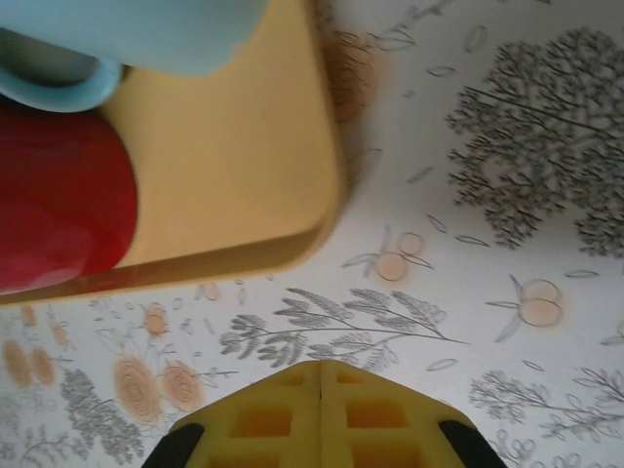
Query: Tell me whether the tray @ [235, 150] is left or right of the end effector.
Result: Hmm, left.
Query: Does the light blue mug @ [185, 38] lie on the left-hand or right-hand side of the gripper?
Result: Left.
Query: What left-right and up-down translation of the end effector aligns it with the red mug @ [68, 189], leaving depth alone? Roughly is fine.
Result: That's 11 cm to the left and 2 cm up.
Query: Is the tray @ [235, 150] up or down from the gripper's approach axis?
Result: In gripper coordinates, pointing straight at the tray @ [235, 150] requires the gripper to move up.
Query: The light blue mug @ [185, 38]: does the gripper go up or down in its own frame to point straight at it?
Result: For pointing at the light blue mug @ [185, 38], the required vertical shift in the gripper frame is up.
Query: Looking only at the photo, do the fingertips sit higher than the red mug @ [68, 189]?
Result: No.
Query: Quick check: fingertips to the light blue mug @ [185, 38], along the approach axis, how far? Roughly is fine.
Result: About 7 cm along the axis.
